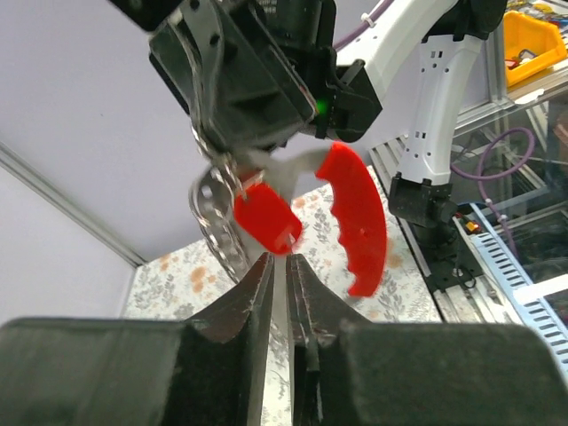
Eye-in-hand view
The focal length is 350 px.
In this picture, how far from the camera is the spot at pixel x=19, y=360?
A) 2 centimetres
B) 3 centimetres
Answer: B)
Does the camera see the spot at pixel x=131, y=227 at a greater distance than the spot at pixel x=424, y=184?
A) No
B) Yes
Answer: B)
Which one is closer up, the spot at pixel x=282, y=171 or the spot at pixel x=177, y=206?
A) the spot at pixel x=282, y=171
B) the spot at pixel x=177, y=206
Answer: A)
